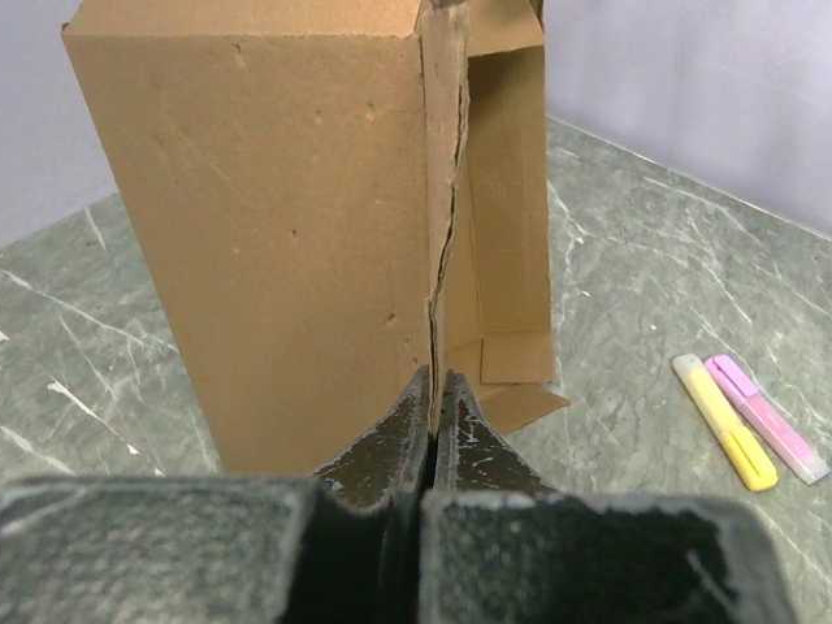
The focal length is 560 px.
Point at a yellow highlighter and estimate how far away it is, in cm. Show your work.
Location: (750, 460)
Edge pixels: (686, 356), (767, 487)
Span in the image = √((767 - 686)² + (487 - 356)²) = 154 px
Physical span ≈ 11.6 cm
Depth = focal length × physical span / span in the image = 560 × 11.6 / 154 = 42.2 cm
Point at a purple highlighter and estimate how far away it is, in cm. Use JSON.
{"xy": [796, 451], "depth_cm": 41.7}
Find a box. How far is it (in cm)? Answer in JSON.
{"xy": [321, 126], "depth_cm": 14.8}
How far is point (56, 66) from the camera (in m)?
0.462
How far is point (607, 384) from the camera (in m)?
0.454
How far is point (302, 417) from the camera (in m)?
0.217
